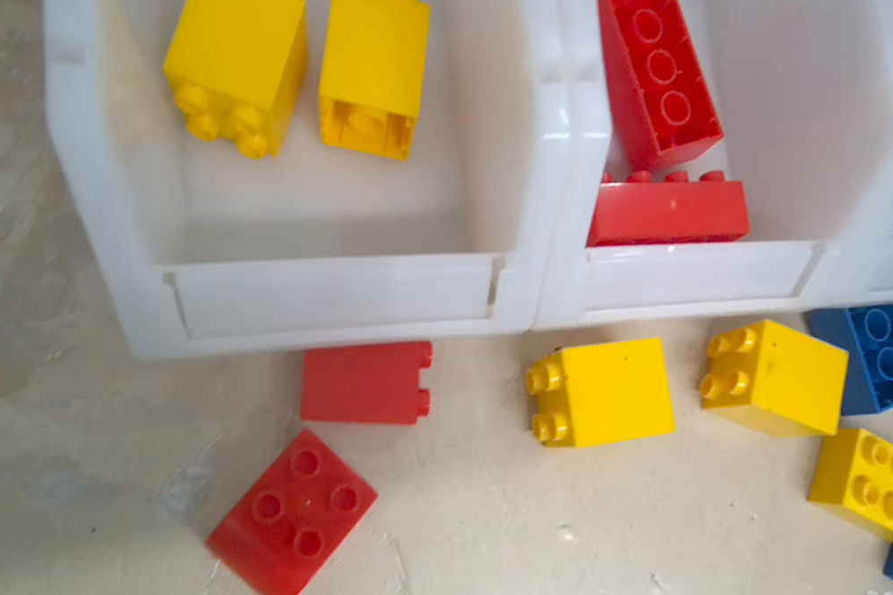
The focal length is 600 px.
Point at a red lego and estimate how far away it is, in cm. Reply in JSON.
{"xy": [307, 500], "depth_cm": 18.4}
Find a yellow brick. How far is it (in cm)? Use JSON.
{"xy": [602, 386], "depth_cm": 20.0}
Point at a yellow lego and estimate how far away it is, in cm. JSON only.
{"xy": [236, 65], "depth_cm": 17.9}
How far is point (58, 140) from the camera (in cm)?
12.7
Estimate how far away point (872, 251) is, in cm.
21.2
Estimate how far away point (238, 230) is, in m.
0.203
